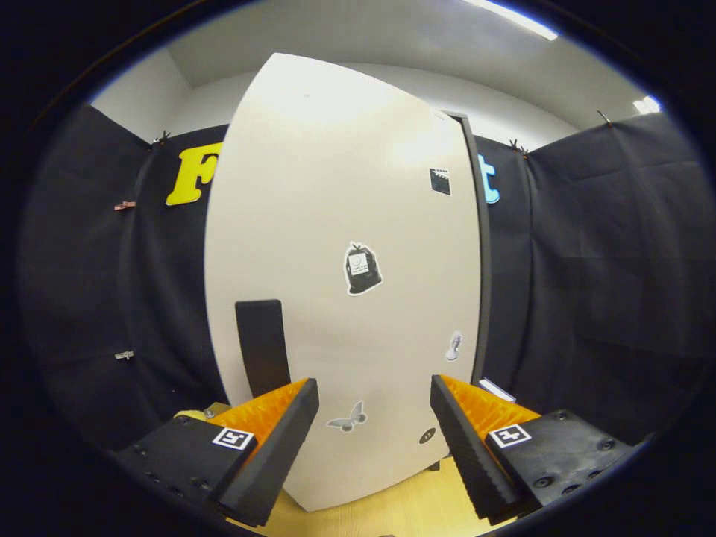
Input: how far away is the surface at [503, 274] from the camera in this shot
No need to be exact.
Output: Around 88 cm.
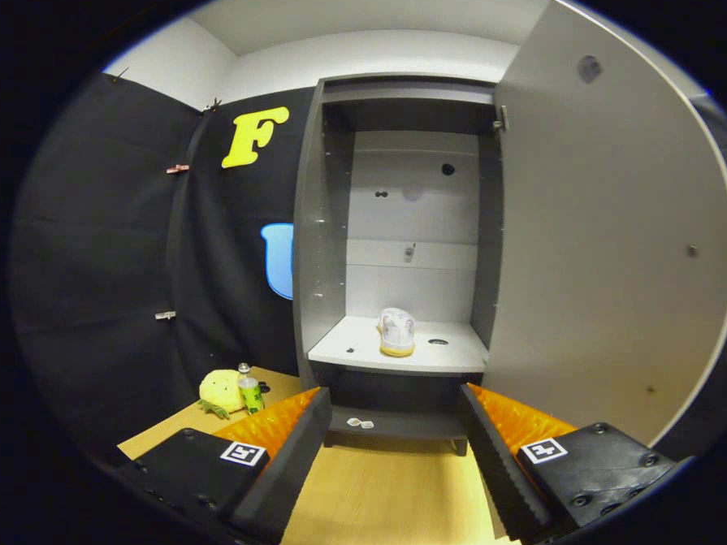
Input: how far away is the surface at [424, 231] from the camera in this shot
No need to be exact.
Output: Around 68 cm.
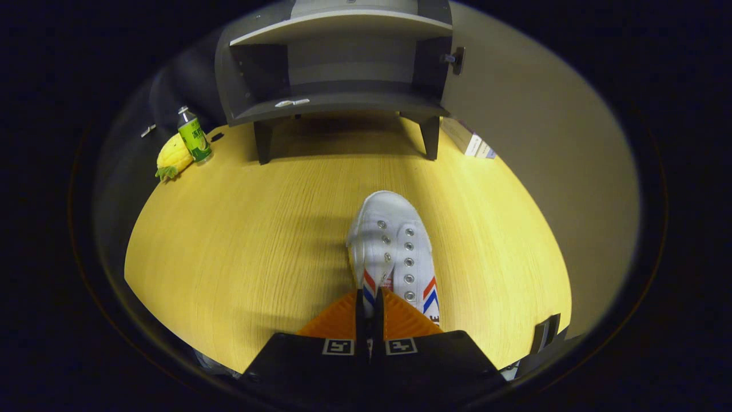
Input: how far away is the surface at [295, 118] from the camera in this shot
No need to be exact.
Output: Around 44 cm.
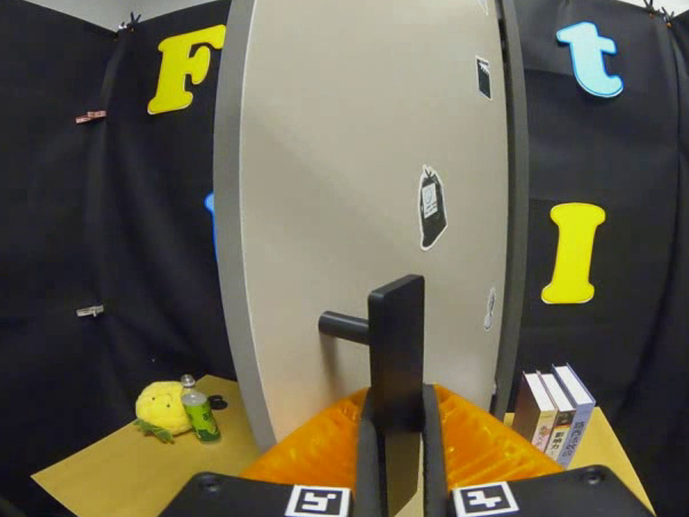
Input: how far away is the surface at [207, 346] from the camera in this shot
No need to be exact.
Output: Around 101 cm.
